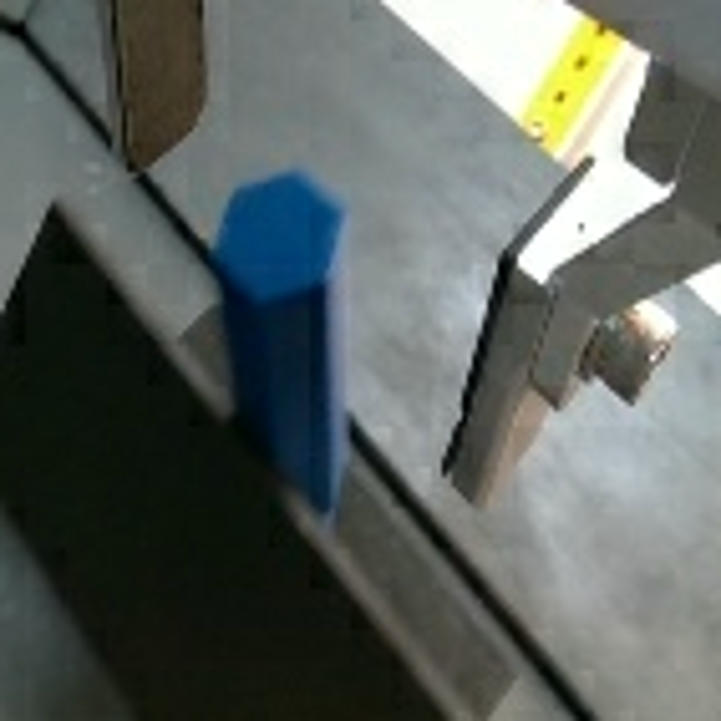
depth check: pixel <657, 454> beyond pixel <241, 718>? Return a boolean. true
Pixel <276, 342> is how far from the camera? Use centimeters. approx. 13.2cm
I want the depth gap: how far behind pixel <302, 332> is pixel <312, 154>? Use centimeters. approx. 33.1cm
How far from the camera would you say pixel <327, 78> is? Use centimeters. approx. 49.3cm
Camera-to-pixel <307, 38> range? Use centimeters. approx. 50.6cm
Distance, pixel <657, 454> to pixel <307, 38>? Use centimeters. approx. 27.5cm
